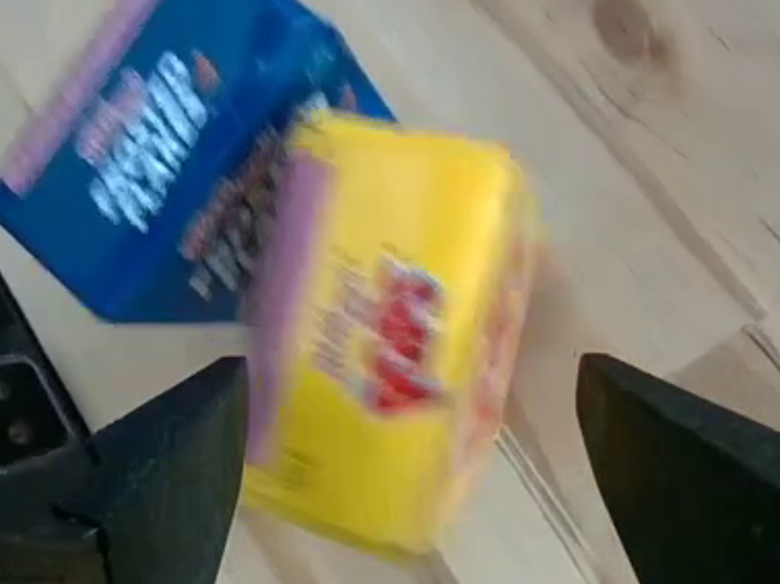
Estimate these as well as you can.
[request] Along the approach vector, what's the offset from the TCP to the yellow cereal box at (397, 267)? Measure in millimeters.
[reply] 6 millimeters.
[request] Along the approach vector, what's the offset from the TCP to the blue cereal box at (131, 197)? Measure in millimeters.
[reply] 26 millimeters.
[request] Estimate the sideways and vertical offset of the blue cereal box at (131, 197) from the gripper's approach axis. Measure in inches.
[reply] Left by 2.1 inches, up by 0.9 inches.
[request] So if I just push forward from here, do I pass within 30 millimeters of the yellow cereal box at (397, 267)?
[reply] Yes.
